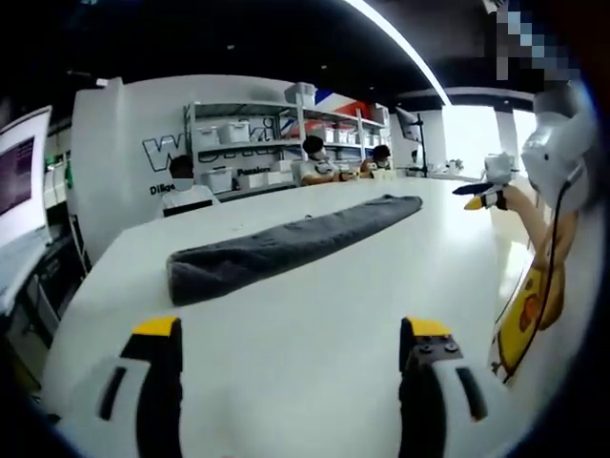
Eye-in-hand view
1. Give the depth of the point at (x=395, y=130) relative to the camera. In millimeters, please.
4858 millimeters.
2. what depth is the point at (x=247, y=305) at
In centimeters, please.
22.9 centimeters.
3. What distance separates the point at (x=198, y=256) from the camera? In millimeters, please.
305 millimeters.
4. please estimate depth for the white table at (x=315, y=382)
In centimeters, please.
12.4 centimeters.
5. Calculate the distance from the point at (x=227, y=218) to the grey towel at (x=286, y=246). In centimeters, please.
49.2 centimeters.
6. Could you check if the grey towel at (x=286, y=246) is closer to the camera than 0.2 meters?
No.
